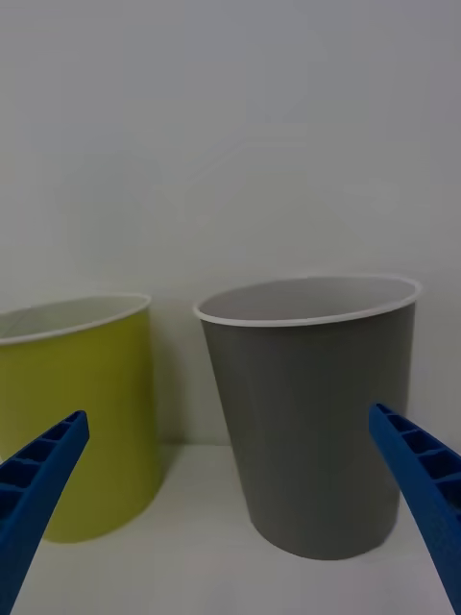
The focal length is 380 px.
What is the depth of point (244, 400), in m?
0.318
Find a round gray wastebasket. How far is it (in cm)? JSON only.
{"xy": [317, 432], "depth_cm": 30.1}
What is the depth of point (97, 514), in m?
0.388
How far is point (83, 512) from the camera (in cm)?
38.3
